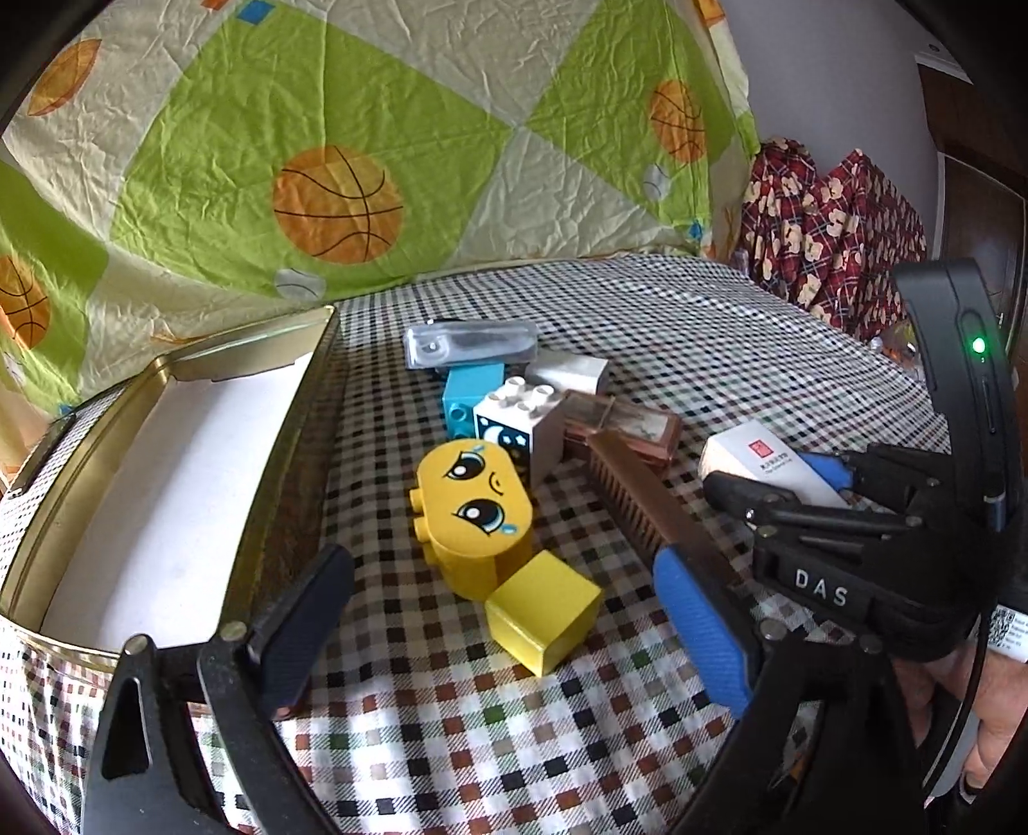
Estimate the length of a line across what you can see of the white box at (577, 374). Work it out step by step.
True span: about 5.0 cm
Opposite edges: (528, 365), (607, 380)
Span in the image = sqrt((607 - 528)^2 + (380 - 365)^2) = 80 px
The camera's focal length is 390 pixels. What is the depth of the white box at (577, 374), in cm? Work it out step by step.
Depth = focal length * true span / span in the image = 390 * 5.0 / 80 = 24.4 cm
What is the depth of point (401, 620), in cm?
13.0
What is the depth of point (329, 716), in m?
0.099
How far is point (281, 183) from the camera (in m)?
0.320
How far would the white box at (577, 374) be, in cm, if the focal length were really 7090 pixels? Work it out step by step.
Depth = focal length * true span / span in the image = 7090 * 5.0 / 80 = 443.1 cm
